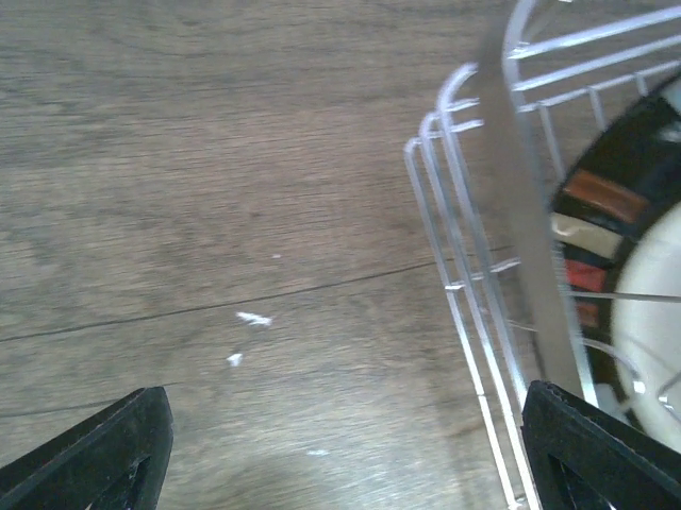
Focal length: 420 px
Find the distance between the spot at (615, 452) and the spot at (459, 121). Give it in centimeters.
Close to 17.2 centimeters.
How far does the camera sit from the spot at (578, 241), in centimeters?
The depth is 16.7 centimeters.
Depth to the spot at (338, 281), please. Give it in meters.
Somewhere near 0.193 meters.
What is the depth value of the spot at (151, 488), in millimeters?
It's 85 millimeters away.
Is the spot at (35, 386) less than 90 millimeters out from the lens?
No.
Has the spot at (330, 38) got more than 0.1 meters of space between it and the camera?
Yes.
